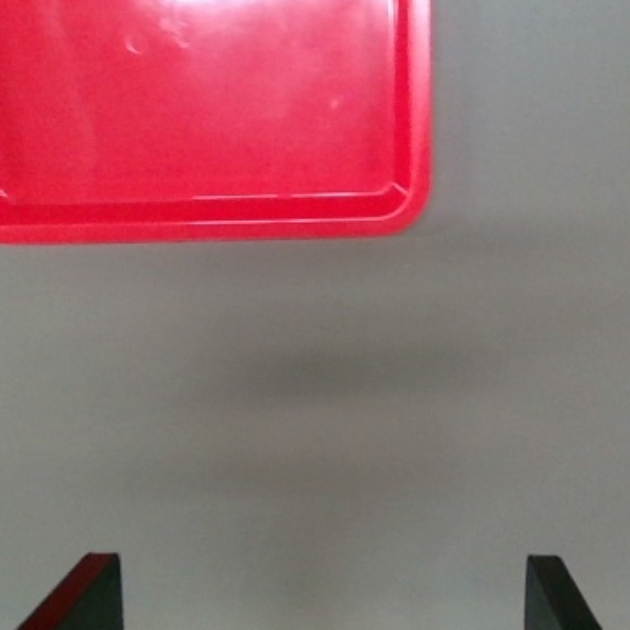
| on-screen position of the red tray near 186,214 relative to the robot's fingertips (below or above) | above |
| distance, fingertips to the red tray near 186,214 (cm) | 36.2 |
